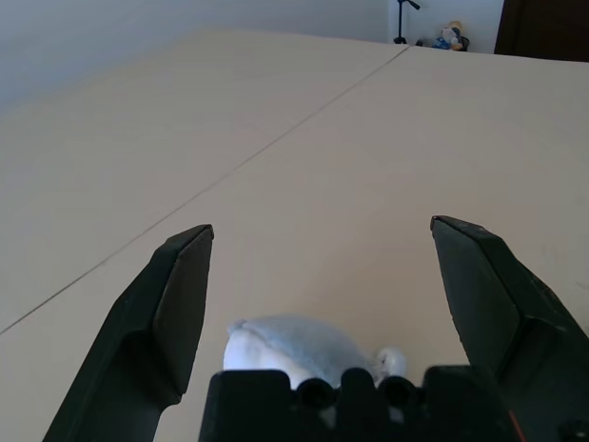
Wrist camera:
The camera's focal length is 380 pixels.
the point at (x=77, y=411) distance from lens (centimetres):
6.0
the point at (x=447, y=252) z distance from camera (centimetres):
10.6
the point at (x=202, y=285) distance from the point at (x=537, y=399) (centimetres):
8.5
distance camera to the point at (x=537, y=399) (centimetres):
7.1
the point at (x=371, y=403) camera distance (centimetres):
5.8
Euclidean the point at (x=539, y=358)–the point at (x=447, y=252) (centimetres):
3.9
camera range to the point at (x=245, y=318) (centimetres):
26.1
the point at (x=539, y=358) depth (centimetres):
7.1
